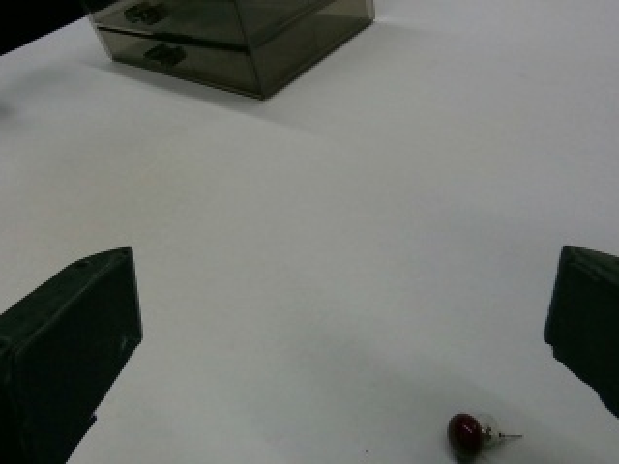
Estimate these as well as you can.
1. Calculate the distance from the metal pin at pixel 471,432 to pixel 403,35. Measure in m.
0.289 m
2. Please report the distance between the lens and pixel 554,122. Measure in m.
0.212 m
3. What's the range from the camera to pixel 258,225 in m?
0.204 m
4. Quick check: how far is pixel 554,122 from pixel 345,368 in m?
0.165 m
5. Which object lies further away from the lens, the metal pin at pixel 471,432 or pixel 579,333?
the metal pin at pixel 471,432
6. Tell me how far into the scene pixel 403,35 sits, measured from the camera. Measure in m.
0.319 m
